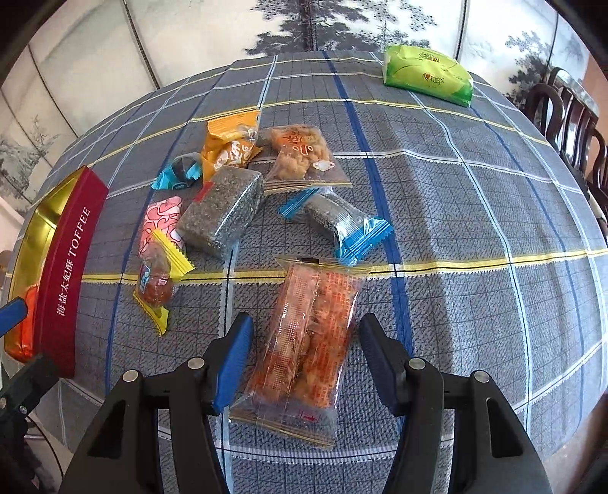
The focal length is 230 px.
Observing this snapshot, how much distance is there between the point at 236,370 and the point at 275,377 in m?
0.023

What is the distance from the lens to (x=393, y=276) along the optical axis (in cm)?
13.5

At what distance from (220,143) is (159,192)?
89 millimetres

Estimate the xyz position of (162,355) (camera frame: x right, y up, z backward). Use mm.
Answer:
(-94, -64, -124)

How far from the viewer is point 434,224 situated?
5.88 inches

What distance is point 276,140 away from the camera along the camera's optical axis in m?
0.164

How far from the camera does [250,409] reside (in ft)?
0.327

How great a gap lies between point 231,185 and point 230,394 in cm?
12.4

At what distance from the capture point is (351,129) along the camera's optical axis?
20.5 centimetres

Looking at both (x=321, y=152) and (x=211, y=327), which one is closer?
(x=211, y=327)

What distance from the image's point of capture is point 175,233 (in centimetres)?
14.0

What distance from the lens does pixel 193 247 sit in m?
0.157

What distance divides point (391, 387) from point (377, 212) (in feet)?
0.392

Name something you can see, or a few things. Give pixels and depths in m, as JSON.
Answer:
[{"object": "pink wrapped sweet", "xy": [162, 220], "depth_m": 0.141}, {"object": "grey seeded bar", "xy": [224, 211], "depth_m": 0.136}, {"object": "yellow-edged candy", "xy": [158, 281], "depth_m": 0.118}, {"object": "long orange snack pack", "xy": [308, 338], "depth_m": 0.109}, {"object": "green bag", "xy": [428, 74], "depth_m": 0.211}]

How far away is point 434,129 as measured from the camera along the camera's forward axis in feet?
0.653

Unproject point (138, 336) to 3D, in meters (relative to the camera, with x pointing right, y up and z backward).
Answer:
(-0.120, -0.057, -0.131)

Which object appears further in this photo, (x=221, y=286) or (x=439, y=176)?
(x=439, y=176)

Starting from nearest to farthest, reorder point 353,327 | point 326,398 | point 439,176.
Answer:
point 326,398 → point 353,327 → point 439,176
